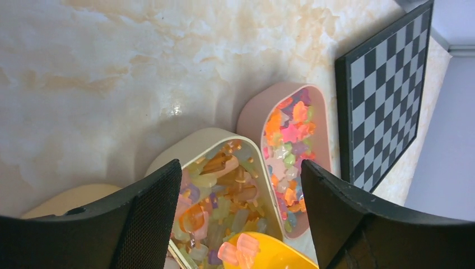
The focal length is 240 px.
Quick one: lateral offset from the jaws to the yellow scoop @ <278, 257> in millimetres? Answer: right: 35 mm
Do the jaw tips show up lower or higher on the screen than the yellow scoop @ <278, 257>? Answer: higher
